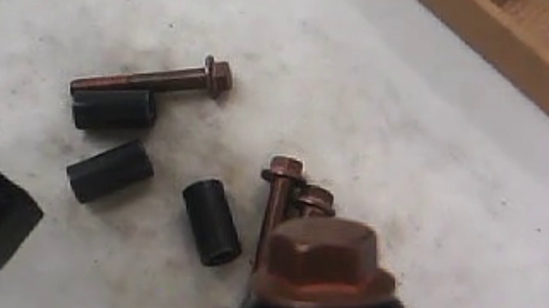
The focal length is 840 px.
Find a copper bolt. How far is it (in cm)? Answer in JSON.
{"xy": [281, 173], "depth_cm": 36.3}
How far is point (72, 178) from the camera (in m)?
0.362
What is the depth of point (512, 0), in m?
0.417
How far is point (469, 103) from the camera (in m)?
0.396
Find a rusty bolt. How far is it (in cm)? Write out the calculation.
Pixel: (318, 266)
Edge pixels: (262, 265), (378, 265)
Apparent span = 378 - 262 = 116 px
True span ~ 1.6 cm
Distance from the camera = focal length * true span / apparent span = 840 * 1.6 / 116 = 11.6 cm
